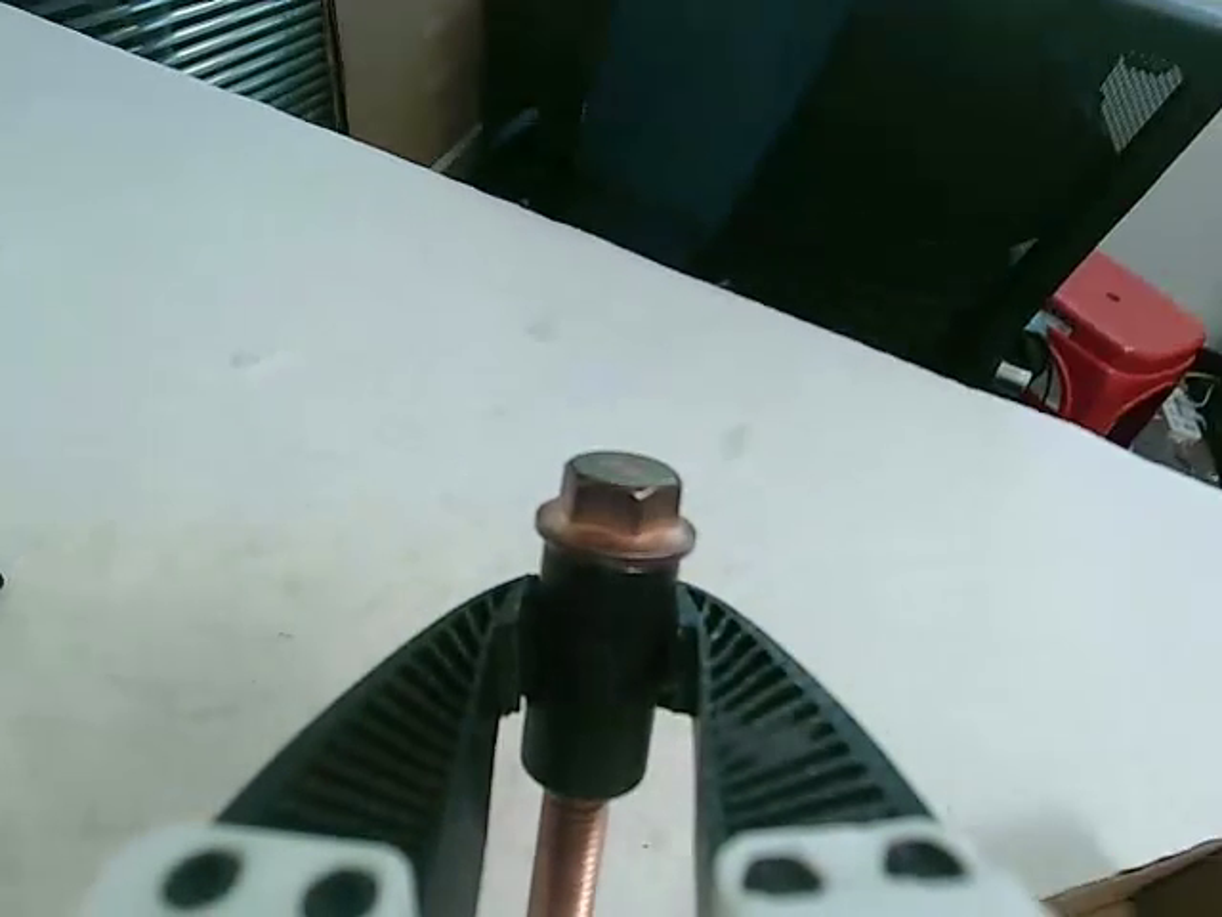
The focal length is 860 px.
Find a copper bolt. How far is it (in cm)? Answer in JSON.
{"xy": [566, 849], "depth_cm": 13.5}
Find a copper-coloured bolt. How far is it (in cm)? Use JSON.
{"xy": [613, 511], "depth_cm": 12.0}
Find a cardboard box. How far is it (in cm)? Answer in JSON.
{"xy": [1177, 887], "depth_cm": 27.7}
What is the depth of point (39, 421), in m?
0.33
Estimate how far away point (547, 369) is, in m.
0.43
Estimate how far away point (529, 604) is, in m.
0.13
